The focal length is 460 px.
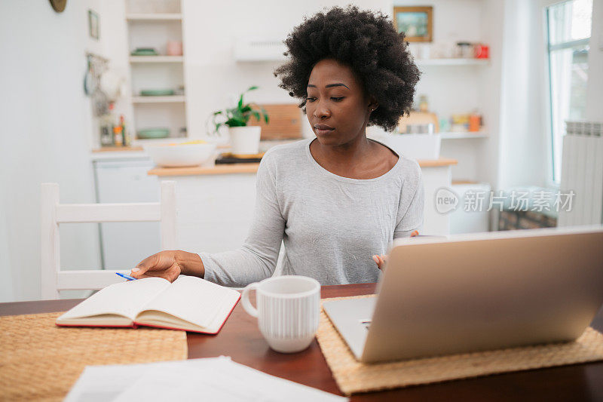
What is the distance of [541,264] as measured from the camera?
0.59 m

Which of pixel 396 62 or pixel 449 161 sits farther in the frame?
pixel 449 161

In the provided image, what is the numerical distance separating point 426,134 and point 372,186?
4.42 ft

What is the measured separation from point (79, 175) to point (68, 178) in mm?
249

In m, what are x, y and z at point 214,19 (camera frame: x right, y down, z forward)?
(-0.80, -1.67, 4.29)

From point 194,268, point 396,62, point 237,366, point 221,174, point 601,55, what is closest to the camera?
point 237,366

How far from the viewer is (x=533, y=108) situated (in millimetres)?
3900

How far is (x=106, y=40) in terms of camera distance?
13.8 ft

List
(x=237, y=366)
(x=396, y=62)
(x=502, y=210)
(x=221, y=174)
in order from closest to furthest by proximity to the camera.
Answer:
(x=237, y=366)
(x=396, y=62)
(x=221, y=174)
(x=502, y=210)

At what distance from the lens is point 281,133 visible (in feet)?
14.3

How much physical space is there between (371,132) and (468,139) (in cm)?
145

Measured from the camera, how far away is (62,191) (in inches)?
113

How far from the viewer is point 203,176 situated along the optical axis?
2.25 metres

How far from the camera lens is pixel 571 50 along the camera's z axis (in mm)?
3443

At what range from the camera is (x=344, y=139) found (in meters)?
1.21

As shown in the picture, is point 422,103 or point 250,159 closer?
point 250,159

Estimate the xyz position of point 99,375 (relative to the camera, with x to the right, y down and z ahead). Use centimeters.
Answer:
(-27, 23, 62)

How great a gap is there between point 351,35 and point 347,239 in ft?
1.71

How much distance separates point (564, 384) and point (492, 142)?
373cm

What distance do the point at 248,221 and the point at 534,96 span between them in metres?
2.89

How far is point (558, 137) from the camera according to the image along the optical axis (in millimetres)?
3768

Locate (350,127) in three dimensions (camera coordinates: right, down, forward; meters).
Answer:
(0.12, -0.19, 1.19)

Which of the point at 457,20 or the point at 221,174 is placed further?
the point at 457,20
